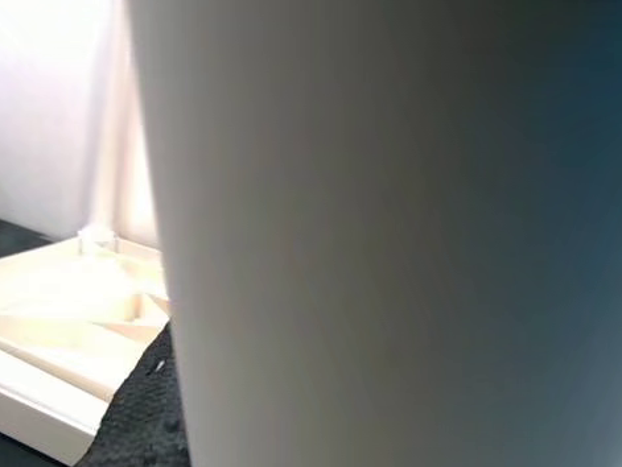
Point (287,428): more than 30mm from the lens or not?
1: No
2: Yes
2
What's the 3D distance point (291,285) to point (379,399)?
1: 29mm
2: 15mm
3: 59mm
2
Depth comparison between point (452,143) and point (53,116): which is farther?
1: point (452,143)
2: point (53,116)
2
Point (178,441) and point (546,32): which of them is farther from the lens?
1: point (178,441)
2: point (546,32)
1
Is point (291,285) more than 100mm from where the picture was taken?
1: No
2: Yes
1
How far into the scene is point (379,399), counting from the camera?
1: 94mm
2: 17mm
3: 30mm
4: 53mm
4
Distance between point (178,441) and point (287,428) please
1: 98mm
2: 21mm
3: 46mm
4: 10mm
2
